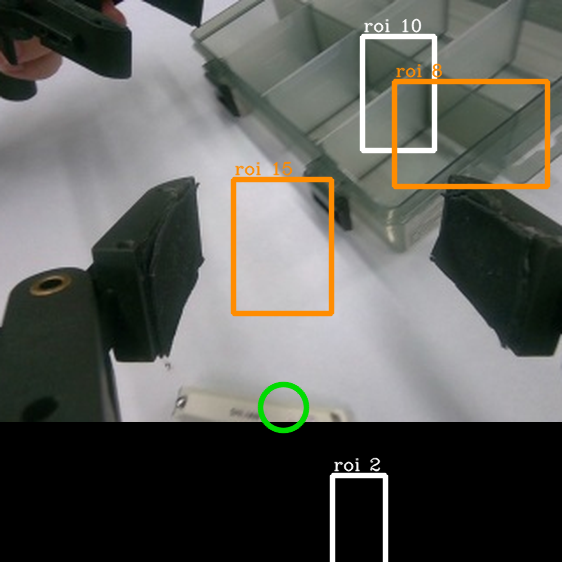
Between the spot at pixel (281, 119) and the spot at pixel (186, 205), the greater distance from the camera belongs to the spot at pixel (281, 119).
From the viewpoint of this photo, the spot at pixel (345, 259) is 0.18 metres away.
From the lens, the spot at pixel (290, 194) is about 0.21 metres away.
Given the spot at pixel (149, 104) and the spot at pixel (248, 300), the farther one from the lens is the spot at pixel (149, 104).
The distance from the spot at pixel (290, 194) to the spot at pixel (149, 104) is 0.16 metres.
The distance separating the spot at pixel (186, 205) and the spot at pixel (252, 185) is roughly 0.13 metres.
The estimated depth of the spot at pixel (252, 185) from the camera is 0.22 metres.
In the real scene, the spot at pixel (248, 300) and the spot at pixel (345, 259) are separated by 0.05 metres, point to point.
